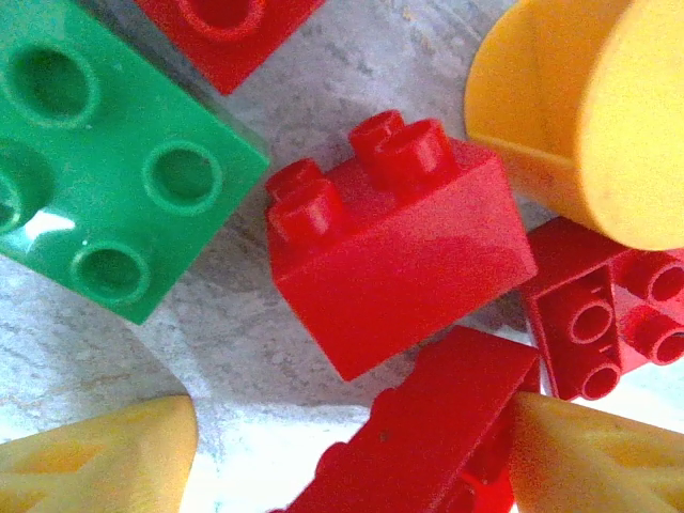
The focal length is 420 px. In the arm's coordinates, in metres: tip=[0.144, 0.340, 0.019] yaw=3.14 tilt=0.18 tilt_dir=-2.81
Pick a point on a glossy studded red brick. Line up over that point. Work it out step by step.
Glossy studded red brick: at (604, 301)
Spot straight below the gripper: (342, 394)
Offset right in the image ≈ 0.050 m
Offset up in the image ≈ 0.029 m
Image right, in the arm's axes = (cos(yaw), sin(yaw)) = (cos(3.14), sin(3.14)) = (-1.000, 0.002)
Image up, in the arm's axes = (-sin(yaw), cos(yaw)) = (-0.002, -1.000)
Move = offset right × image right + offset up × image up = 0.050 × (-1.000, 0.002) + 0.029 × (-0.002, -1.000) = (-0.050, -0.029) m
Target = tip + move = (0.144, 0.340) + (-0.050, -0.029) = (0.094, 0.311) m
Distance to move = √((-0.050)² + (-0.029)²) = 0.058 m
Lined up before moving (within 0.02 m)? 0.058 ≥ 0.02, so no
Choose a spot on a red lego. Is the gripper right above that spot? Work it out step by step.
Red lego: at (398, 243)
Spot straight below the gripper: (342, 394)
Offset right in the image ≈ 0.002 m
Offset up in the image ≈ 0.050 m
Image right, in the arm's axes = (cos(yaw), sin(yaw)) = (cos(3.14), sin(3.14)) = (-1.000, 0.002)
Image up, in the arm's axes = (-sin(yaw), cos(yaw)) = (-0.002, -1.000)
Move = offset right × image right + offset up × image up = 0.002 × (-1.000, 0.002) + 0.050 × (-0.002, -1.000) = (-0.002, -0.050) m
Target = tip + move = (0.144, 0.340) + (-0.002, -0.050) = (0.142, 0.290) m
Distance to move = √((-0.002)² + (-0.050)²) = 0.050 m
Lined up (within 0.02 m)? 0.050 ≥ 0.02, so no
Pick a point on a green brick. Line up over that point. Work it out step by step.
Green brick: at (122, 176)
Spot straight below the gripper: (342, 394)
Offset right in the image ≈ -0.031 m
Offset up in the image ≈ 0.059 m
Image right, in the arm's axes = (cos(yaw), sin(yaw)) = (cos(3.14), sin(3.14)) = (-1.000, 0.002)
Image up, in the arm's axes = (-sin(yaw), cos(yaw)) = (-0.002, -1.000)
Move = offset right × image right + offset up × image up = -0.031 × (-1.000, 0.002) + 0.059 × (-0.002, -1.000) = (0.031, -0.059) m
Target = tip + move = (0.144, 0.340) + (0.031, -0.059) = (0.175, 0.281) m
Distance to move = √(0.031² + (-0.059)²) = 0.067 m
Lined up before moving (within 0.02 m)? 0.067 ≥ 0.02, so no
